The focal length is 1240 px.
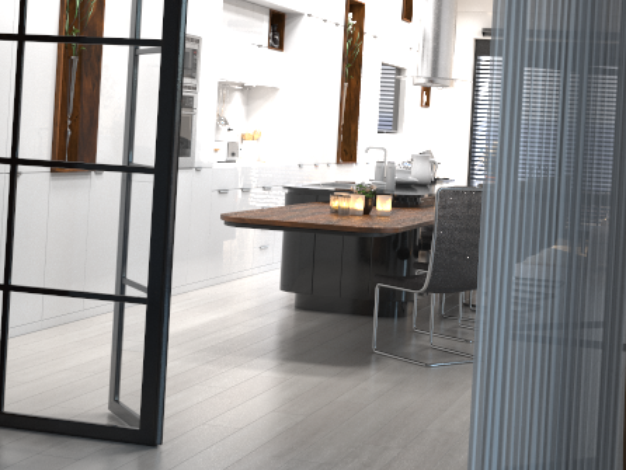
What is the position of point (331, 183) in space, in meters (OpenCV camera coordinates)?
(0.15, -0.41, 9.80)

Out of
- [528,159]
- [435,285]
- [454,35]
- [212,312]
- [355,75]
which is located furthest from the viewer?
[355,75]

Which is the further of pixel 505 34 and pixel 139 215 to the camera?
pixel 139 215

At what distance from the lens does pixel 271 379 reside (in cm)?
653

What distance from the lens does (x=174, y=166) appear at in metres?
5.00

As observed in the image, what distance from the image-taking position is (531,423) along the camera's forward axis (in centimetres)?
436

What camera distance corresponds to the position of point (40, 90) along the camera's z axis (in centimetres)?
519

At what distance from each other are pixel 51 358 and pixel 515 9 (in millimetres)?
2395

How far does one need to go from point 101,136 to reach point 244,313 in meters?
3.76

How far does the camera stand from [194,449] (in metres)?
5.09

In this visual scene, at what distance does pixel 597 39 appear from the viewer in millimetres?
4202

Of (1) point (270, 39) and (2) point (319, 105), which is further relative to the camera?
(2) point (319, 105)

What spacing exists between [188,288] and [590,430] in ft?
18.9

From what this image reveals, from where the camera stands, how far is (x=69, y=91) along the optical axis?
5149 millimetres

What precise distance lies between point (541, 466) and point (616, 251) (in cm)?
79

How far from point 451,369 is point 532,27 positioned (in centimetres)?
311

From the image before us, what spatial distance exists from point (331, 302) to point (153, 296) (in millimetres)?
3978

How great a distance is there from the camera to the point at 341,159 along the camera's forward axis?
1362 centimetres

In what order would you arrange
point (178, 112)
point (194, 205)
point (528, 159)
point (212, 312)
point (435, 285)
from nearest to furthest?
point (528, 159), point (178, 112), point (435, 285), point (212, 312), point (194, 205)

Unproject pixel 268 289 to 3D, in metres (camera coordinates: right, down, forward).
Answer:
(-0.35, 0.43, 10.05)

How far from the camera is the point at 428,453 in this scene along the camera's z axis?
5.17 metres

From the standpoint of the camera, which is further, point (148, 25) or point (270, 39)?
point (270, 39)

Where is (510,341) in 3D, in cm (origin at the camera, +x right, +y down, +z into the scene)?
(69, 37, 435)
